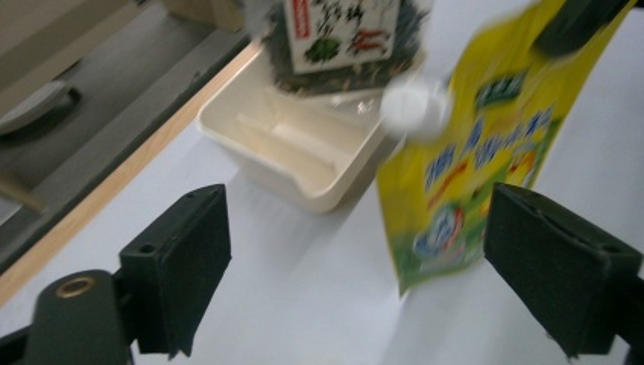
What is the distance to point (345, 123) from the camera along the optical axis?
0.319 m

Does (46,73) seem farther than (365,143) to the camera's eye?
Yes

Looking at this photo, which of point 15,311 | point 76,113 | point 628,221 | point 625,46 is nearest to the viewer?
point 628,221

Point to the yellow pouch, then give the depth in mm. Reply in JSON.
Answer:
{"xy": [462, 183], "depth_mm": 181}

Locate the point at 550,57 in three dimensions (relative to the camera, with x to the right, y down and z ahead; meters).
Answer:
(0.099, -0.055, 0.142)

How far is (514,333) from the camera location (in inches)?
9.82

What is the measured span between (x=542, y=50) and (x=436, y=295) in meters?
0.202

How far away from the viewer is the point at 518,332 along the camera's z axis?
24.9 centimetres

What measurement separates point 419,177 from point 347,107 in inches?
10.18

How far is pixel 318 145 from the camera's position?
1.224 feet

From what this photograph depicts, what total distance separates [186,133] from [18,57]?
103.1 cm

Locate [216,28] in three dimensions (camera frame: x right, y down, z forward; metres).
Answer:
(-0.546, -0.793, 1.685)

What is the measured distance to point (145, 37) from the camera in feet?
5.757

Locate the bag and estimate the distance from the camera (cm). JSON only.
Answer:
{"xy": [342, 35], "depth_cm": 30.6}

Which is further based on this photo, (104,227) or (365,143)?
(104,227)

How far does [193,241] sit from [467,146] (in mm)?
135

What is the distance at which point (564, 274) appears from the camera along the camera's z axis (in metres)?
0.068

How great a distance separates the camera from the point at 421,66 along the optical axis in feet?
1.183

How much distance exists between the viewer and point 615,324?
6.3 cm
